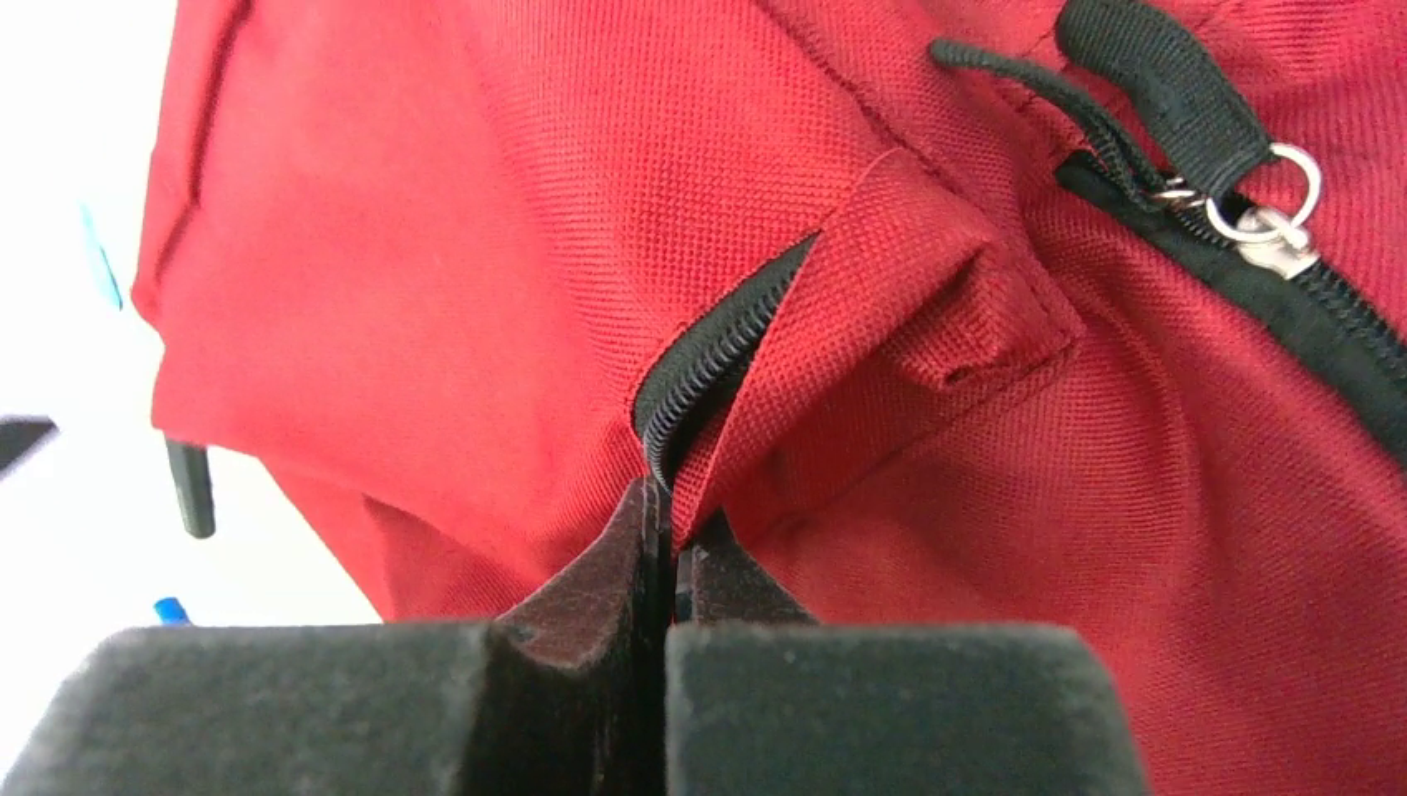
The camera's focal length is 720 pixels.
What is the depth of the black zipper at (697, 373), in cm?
12.3
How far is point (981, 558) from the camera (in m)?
0.149
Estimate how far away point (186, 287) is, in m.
0.233
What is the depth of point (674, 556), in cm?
9.9
